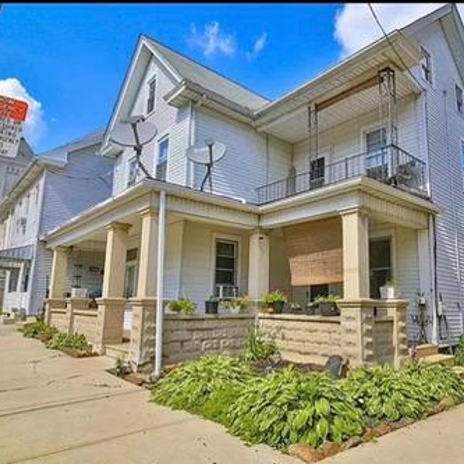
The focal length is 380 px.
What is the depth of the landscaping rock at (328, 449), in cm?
390.2
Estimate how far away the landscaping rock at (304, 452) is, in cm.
379.3
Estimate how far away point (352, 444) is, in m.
4.113
